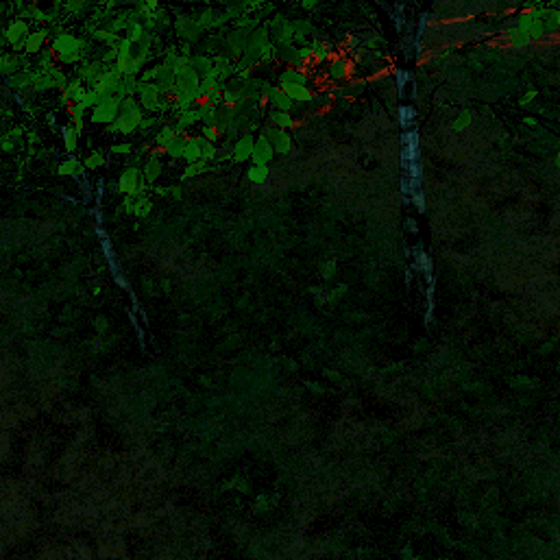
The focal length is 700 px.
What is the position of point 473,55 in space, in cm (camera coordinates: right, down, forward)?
(313, -369, 1150)

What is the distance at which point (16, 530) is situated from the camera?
23.0ft

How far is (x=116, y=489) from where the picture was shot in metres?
7.23

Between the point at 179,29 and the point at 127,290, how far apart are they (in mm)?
4772

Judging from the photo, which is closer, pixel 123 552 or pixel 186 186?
pixel 123 552

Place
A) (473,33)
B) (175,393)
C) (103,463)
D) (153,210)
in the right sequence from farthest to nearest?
1. (473,33)
2. (153,210)
3. (175,393)
4. (103,463)

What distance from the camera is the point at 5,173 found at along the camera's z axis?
13.8m

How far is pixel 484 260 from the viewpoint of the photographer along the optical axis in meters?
8.82

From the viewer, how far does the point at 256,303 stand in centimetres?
887

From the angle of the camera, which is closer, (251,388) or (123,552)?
(123,552)

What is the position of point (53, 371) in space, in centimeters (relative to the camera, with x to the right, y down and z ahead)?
(-287, 114, 864)

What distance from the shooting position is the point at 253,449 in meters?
7.31

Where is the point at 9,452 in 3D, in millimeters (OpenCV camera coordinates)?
(-3084, 1941, 7793)

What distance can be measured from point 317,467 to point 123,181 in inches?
178

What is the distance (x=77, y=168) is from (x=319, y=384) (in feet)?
15.9

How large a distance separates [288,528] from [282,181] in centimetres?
615

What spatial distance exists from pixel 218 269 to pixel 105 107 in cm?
605

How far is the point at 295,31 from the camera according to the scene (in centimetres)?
355

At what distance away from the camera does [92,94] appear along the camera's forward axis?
9.13ft

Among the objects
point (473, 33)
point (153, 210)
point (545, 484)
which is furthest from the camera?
point (473, 33)

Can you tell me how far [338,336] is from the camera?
27.2 ft

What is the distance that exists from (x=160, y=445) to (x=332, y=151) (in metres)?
6.22

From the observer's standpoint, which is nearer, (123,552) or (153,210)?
(123,552)
